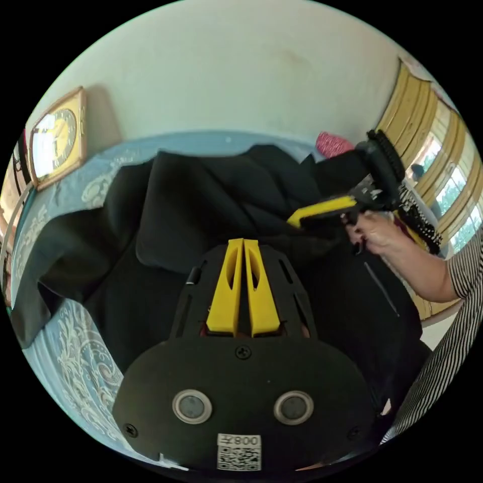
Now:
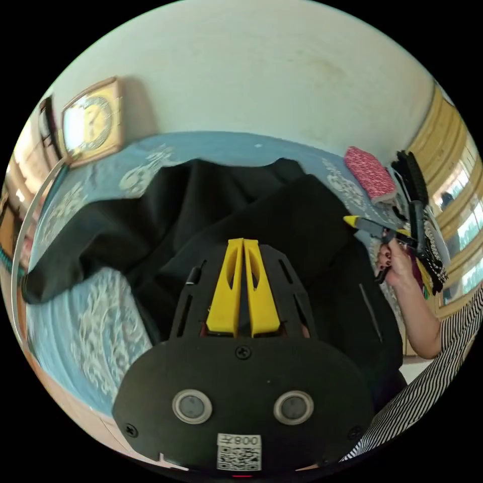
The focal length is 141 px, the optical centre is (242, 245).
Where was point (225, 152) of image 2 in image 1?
[193, 147]
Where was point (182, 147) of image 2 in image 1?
[148, 149]
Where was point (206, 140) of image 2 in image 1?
[172, 140]
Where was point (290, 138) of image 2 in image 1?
[258, 131]
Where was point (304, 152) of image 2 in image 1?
[274, 142]
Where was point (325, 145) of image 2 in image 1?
[293, 134]
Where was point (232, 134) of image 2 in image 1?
[199, 132]
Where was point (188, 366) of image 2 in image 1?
on the gripper
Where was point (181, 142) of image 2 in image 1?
[147, 145]
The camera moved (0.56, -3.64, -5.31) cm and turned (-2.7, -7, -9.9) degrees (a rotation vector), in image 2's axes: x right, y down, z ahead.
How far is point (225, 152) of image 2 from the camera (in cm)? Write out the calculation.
Match in image 1: (193, 147)
Lens distortion: too large to triangulate
Estimated depth ≈ 48.1 cm
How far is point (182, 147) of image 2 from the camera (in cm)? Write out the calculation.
Match in image 1: (148, 149)
Lens distortion: too large to triangulate
Estimated depth ≈ 45.3 cm
